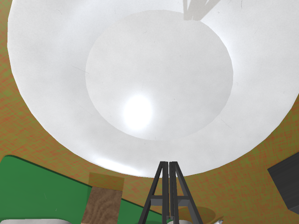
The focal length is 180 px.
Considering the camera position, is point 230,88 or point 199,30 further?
point 230,88

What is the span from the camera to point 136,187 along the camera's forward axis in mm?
300

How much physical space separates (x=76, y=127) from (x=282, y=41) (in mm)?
205

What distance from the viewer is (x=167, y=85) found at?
0.579 feet

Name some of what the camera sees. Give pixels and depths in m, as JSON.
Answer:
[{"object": "plate", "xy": [159, 76], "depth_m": 0.171}]

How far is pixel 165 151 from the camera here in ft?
0.75

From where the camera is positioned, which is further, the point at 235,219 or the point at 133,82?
the point at 235,219

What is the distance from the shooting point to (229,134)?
0.658 ft

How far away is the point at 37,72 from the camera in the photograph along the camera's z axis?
6.38 inches

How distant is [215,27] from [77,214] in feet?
1.29

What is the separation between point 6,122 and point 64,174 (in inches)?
4.34

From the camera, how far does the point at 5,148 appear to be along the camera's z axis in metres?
0.25

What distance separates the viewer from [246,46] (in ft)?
0.47

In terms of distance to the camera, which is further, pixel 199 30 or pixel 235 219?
pixel 235 219

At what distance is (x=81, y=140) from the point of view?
0.21 metres

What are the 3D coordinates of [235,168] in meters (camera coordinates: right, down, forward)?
(0.124, 0.081, 0.257)

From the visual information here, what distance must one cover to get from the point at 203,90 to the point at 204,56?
34mm

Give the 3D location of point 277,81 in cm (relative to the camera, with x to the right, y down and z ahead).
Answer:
(11.1, -2.7, 15.3)
